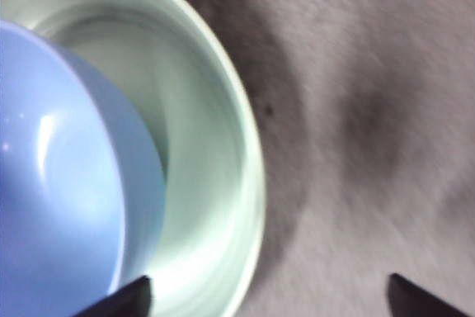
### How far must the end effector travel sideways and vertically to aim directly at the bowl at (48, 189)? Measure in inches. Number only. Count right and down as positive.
-4.8, -0.1

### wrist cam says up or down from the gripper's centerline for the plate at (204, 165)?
up

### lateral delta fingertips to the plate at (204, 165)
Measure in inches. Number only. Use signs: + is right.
-1.3

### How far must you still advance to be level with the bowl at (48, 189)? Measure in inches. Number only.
3.5

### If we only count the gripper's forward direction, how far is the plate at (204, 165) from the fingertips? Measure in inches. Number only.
2.9

